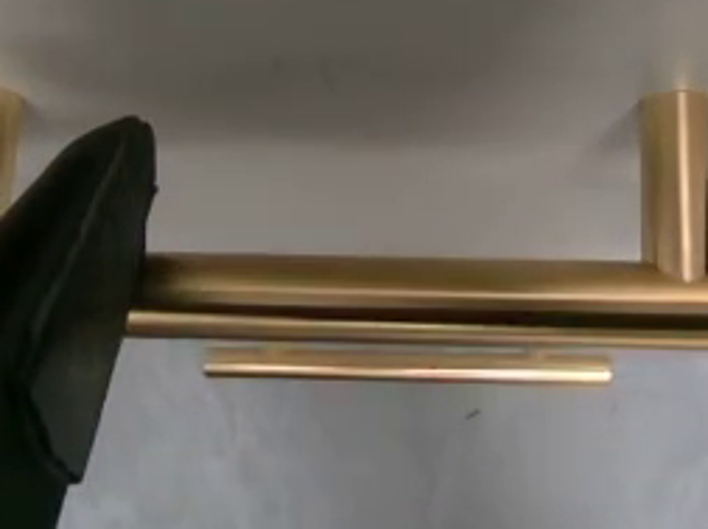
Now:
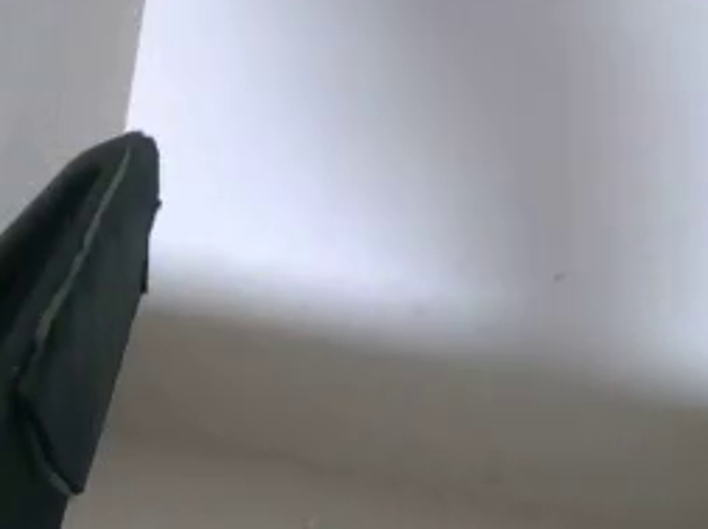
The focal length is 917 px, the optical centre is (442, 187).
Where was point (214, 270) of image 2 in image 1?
out of view
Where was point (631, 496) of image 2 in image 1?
out of view
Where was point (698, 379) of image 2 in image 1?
out of view
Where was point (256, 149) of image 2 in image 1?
out of view
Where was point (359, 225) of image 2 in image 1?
out of view
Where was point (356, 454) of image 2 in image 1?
out of view
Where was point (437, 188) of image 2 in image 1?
out of view
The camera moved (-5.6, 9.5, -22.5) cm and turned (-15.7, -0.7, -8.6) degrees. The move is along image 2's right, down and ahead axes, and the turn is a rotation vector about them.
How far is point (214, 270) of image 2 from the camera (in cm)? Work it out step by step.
In image 1: out of view, so can't triangulate
Depth ≈ 40.5 cm
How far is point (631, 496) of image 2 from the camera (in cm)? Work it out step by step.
In image 1: out of view, so can't triangulate
Depth ≈ 40.4 cm
